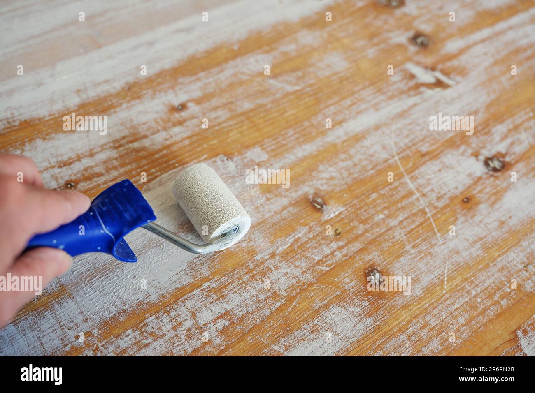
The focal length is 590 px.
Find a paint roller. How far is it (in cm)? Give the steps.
Location: (139, 213)
Edges: (28, 242), (240, 205)
Size in pixels = √((240 - 28)² + (242 - 205)²) = 215 px
True size ≈ 14.3 cm
Depth = focal length · true size / size in pixels = 590 · 14.3 / 215 = 39.2 cm
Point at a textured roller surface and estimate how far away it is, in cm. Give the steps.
Location: (209, 203)
Edges: (182, 172), (240, 238)
Size in pixels = √((240 - 182)² + (238 - 172)²) = 88 px
True size ≈ 6.2 cm
Depth = focal length · true size / size in pixels = 590 · 6.2 / 88 = 41.6 cm
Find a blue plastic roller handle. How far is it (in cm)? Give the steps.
Location: (103, 224)
Edges: (26, 248), (149, 204)
Size in pixels = √((149 - 26)² + (248 - 204)²) = 131 px
True size ≈ 8.1 cm
Depth = focal length · true size / size in pixels = 590 · 8.1 / 131 = 36.5 cm
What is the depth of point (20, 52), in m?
0.508
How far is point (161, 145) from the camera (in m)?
0.470
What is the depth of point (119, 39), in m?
0.530
